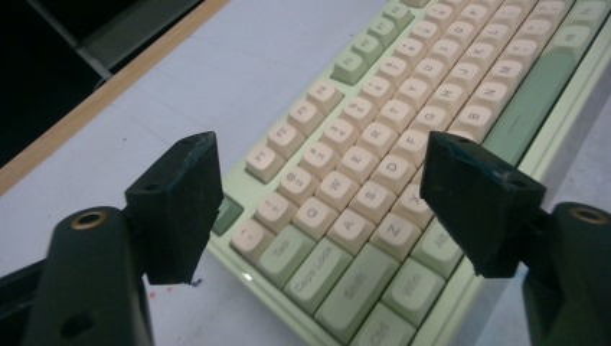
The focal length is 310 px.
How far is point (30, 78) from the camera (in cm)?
125.8
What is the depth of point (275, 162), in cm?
17.7
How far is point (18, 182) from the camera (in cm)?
30.6
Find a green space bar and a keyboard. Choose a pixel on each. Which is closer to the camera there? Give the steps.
Green space bar: at (510, 137), depth ≈ 15.0 cm
Keyboard: at (476, 68), depth ≈ 17.7 cm
Compare the depths: 15.0 < 17.7
Answer: green space bar
